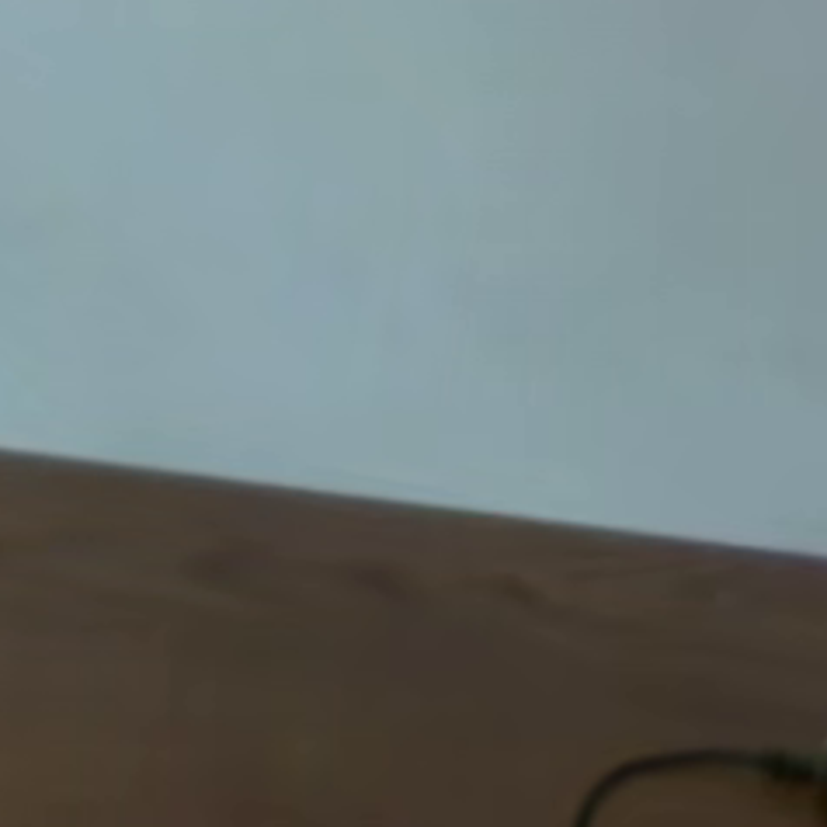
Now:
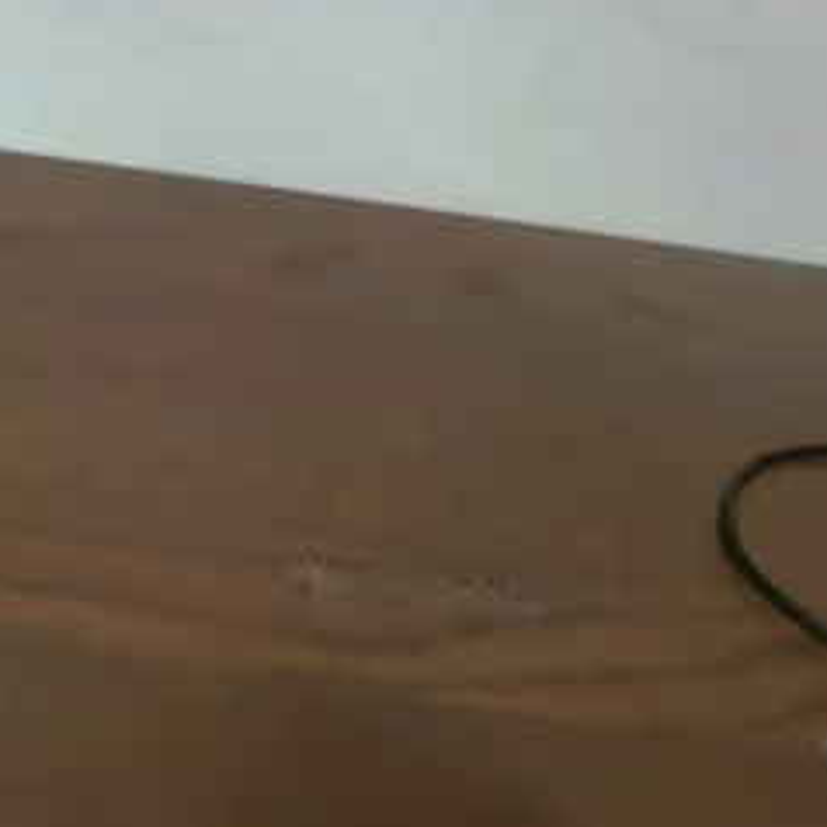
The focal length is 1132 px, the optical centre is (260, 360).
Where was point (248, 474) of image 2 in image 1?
[171, 815]
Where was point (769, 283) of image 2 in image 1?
[641, 565]
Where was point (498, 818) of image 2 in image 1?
out of view
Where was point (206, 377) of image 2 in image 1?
[138, 706]
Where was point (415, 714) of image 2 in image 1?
out of view
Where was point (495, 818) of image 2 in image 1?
out of view
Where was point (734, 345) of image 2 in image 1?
[604, 642]
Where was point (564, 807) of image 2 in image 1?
out of view
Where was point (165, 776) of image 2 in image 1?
out of view
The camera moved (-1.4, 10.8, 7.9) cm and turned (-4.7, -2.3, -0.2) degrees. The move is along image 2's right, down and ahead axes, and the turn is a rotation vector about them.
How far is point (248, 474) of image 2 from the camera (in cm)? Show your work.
In image 1: (171, 815)
Lens distortion: small
Without the rotation = (171, 815) rotated by (4.7, 2.3, 0.2) degrees = (217, 709)
Shift in y = 709 - 474 = 235 px
Pixels from centre = 709 - 360 = 349 px
Depth = (focal length * move down - pixels from centre * move ahead) / shift = (1132 * 10.8 - 349 * 7.9) / 235 = (12225.6 - 2757.1) / 235 = 9468.5 / 235 = 40.3 cm
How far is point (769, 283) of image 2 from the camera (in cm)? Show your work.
In image 1: (641, 565)
Lens distortion: small
Without the rotation = (641, 565) rotated by (4.7, 2.3, 0.2) degrees = (687, 474)
Shift in y = 474 - 283 = 191 px
Pixels from centre = 474 - 360 = 114 px
Depth = (focal length * move down - pixels from centre * move ahead) / shift = (1132 * 10.8 - 114 * 7.9) / 191 = (12225.6 - 900.6) / 191 = 11325 / 191 = 59.3 cm
